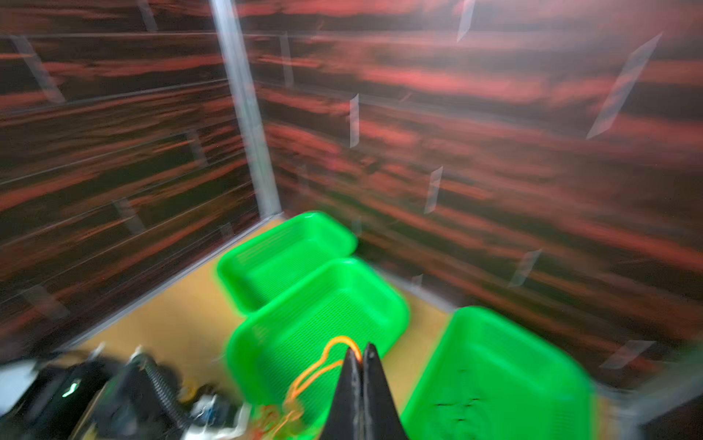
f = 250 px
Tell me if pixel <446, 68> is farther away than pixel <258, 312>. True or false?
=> false
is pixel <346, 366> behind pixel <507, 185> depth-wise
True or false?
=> false
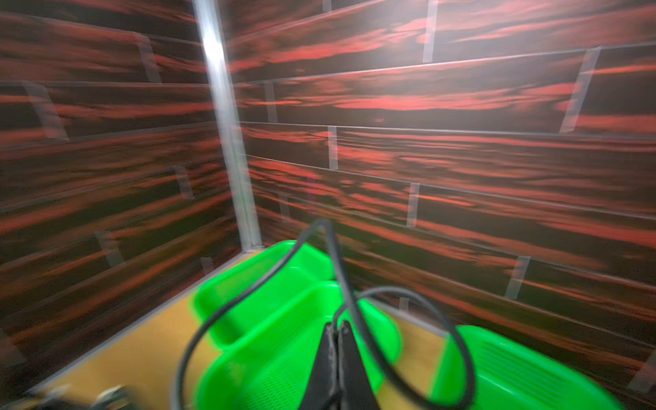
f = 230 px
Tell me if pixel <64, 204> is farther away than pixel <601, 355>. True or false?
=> true
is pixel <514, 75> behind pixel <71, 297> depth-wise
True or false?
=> false
